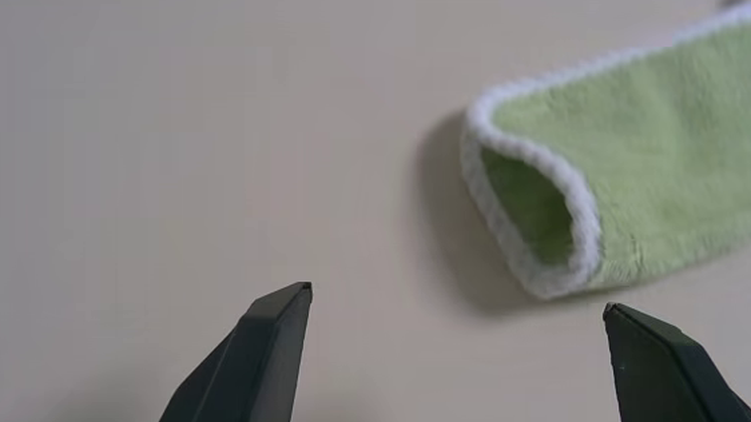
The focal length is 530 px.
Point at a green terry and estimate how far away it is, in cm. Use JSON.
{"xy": [704, 140], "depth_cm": 22.8}
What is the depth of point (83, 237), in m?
0.20
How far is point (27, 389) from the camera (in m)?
0.18
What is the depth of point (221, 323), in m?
0.20
